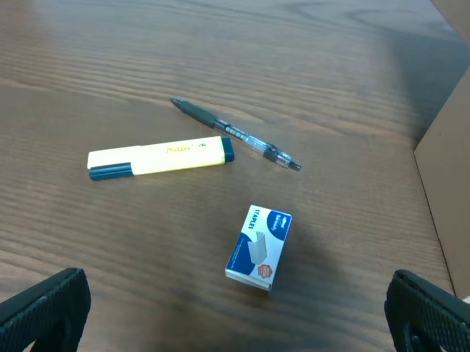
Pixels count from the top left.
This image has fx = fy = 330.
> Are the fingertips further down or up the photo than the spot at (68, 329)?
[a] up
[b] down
[a] up
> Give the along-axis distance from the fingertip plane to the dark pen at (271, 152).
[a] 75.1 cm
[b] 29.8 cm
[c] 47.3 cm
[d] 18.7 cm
[d] 18.7 cm
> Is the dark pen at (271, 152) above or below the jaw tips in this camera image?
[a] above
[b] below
[a] above
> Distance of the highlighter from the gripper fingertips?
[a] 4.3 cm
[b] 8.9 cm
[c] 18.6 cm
[c] 18.6 cm
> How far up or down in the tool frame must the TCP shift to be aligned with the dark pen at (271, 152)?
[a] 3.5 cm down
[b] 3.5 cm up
[a] 3.5 cm down
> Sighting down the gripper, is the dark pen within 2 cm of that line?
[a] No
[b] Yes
[a] No
